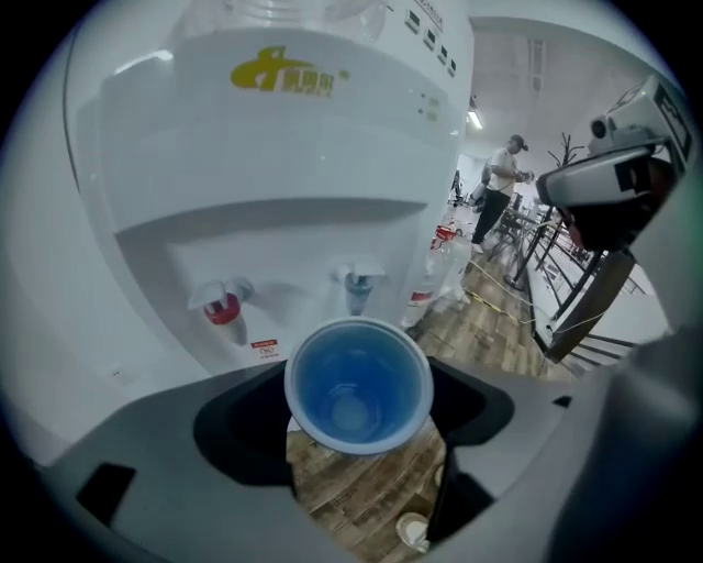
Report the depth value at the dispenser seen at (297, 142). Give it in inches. 2.8 inches.
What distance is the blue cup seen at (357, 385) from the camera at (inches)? 4.4 inches.
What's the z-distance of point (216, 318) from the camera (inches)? 3.6 inches.
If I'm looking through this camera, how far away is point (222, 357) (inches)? 6.8 inches.
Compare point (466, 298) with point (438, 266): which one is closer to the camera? Point (438, 266).
